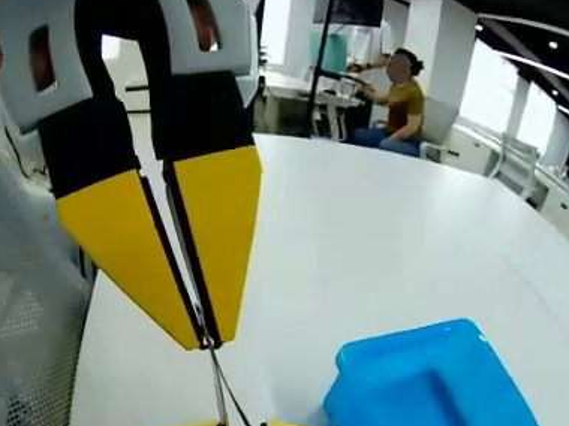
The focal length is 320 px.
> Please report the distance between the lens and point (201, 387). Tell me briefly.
Depth: 16.9 cm.
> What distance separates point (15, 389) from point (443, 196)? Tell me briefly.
About 71.5 cm apart.
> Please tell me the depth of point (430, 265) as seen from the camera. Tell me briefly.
Estimated at 35.5 cm.
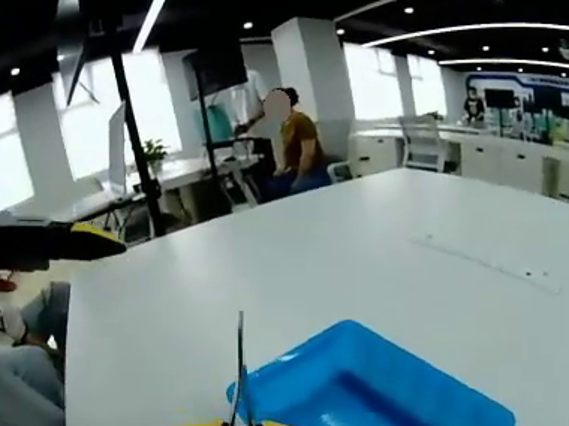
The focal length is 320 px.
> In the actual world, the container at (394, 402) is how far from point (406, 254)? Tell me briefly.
About 29.8 cm.
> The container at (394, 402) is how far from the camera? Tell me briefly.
Roughly 20.5 cm.
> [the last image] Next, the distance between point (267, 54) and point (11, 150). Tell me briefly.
Looks like 402.3 cm.
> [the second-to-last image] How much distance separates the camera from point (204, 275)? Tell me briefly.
Depth: 6.9 cm.
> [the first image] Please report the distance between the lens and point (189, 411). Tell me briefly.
I'd estimate 15.2 cm.
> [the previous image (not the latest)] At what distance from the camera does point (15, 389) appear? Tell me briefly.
11.3 cm, roughly.
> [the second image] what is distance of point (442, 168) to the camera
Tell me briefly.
I'd say 258.2 cm.
